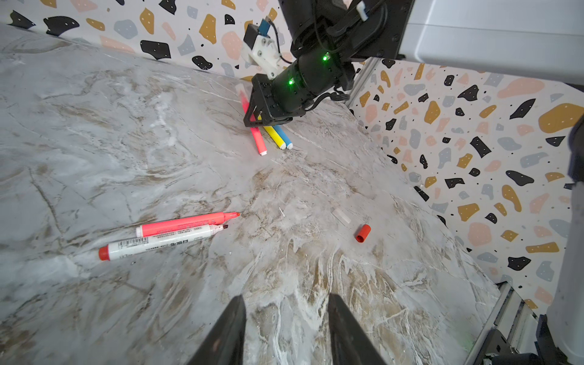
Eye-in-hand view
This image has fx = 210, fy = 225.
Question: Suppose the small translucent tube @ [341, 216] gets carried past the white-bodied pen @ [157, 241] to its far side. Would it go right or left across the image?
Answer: Left

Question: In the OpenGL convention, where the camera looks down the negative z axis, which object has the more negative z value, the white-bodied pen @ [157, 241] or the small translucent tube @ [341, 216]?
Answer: The small translucent tube

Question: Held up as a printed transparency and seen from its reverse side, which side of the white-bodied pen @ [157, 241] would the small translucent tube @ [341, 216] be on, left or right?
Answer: Left

